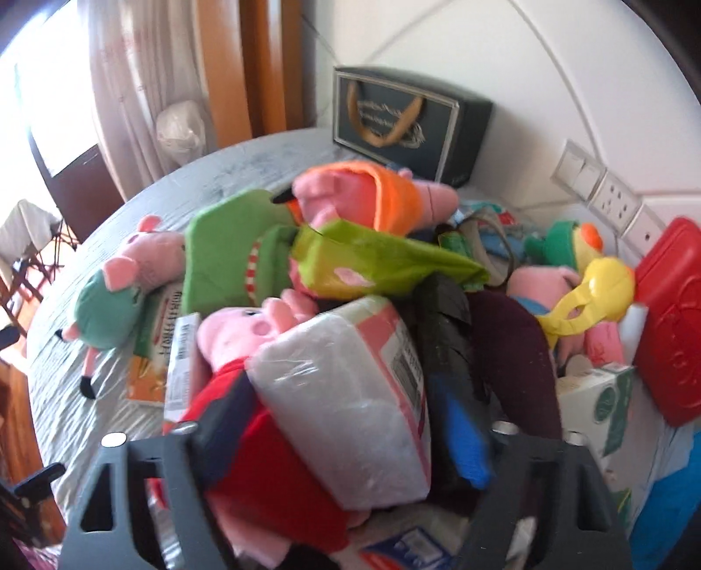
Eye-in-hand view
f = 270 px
farther of the surface at column 288, row 441 and the surface at column 131, row 387 ... the surface at column 131, row 387
the surface at column 565, row 219–the surface at column 160, row 243 distance ... 576 millimetres
the surface at column 131, row 387 to the surface at column 536, row 223 dist ... 611 millimetres
